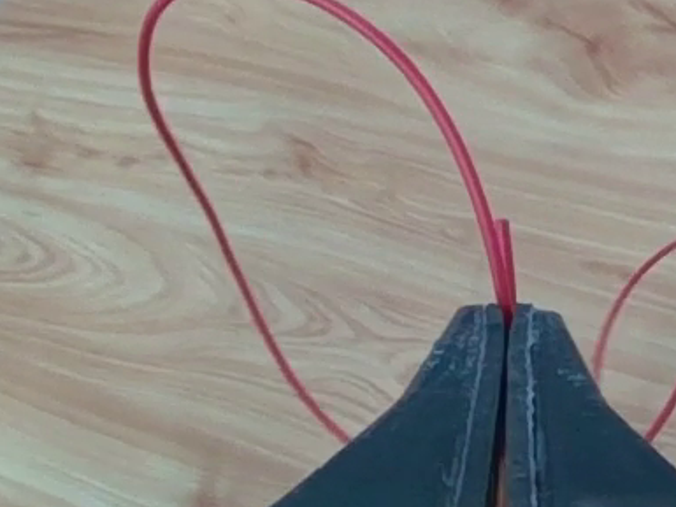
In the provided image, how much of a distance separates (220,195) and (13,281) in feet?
0.439

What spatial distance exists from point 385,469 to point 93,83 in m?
0.624

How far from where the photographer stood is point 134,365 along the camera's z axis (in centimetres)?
58.8

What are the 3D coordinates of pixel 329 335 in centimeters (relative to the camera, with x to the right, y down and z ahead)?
(-0.2, 3.8, 53.9)

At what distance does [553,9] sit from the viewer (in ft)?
1.796

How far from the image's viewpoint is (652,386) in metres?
0.451

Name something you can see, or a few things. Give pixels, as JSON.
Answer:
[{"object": "red cable", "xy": [409, 67]}]

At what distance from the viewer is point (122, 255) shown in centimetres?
62.2

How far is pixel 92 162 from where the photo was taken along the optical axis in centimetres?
66.2

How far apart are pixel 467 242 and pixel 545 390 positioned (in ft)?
1.359

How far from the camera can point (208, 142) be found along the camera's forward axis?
625 millimetres

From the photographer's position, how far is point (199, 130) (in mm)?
632

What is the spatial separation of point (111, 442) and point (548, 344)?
18.80 inches

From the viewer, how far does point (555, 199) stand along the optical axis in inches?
19.94

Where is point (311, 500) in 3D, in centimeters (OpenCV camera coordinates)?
(-0.2, 1.8, 8.5)
